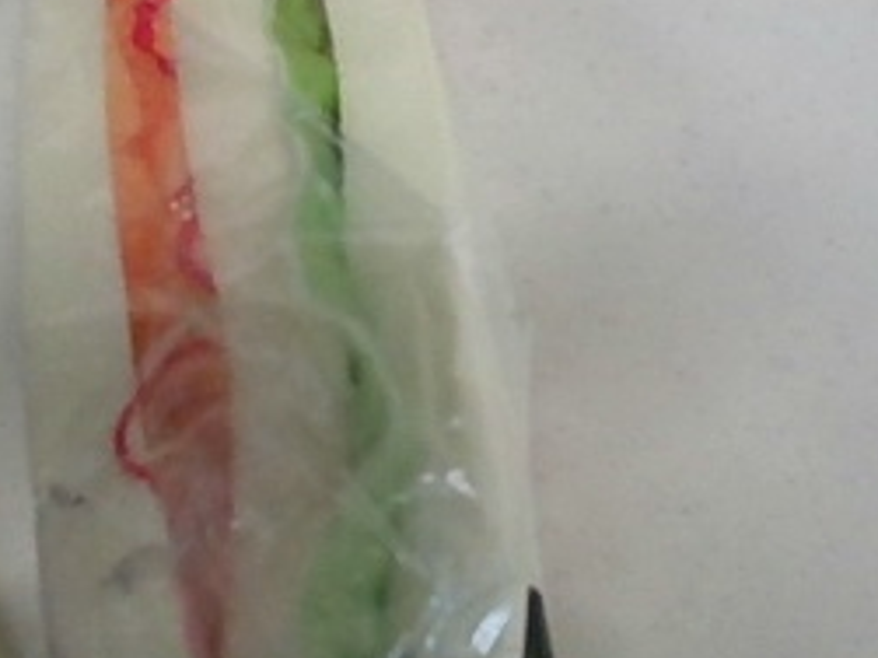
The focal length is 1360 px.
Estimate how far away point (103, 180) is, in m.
0.130
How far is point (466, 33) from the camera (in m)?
0.194
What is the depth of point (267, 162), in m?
0.129
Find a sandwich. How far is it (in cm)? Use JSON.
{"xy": [250, 418], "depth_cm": 11.9}
